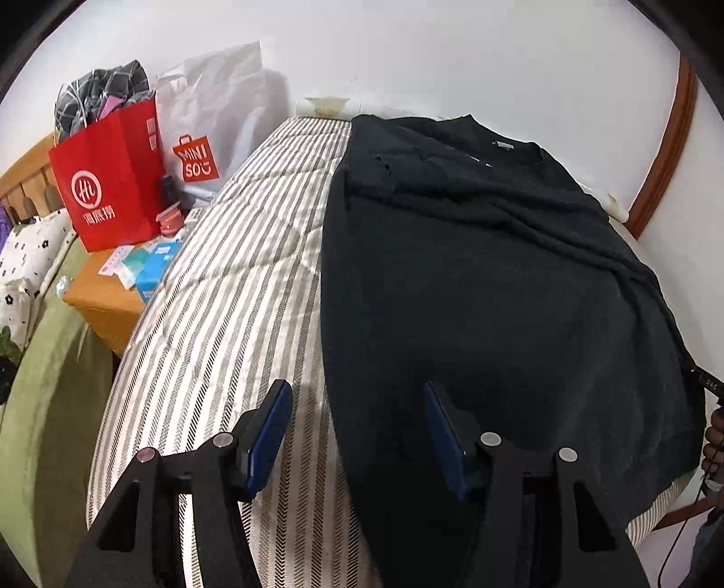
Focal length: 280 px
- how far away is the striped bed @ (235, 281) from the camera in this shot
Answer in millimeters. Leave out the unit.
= 167
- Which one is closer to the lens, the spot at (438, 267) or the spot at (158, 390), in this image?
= spot at (158, 390)
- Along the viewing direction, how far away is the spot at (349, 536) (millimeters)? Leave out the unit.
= 92
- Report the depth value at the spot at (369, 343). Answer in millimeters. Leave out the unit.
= 144
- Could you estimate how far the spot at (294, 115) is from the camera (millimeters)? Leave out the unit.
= 431
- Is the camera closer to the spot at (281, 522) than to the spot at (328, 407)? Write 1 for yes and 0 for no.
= 1
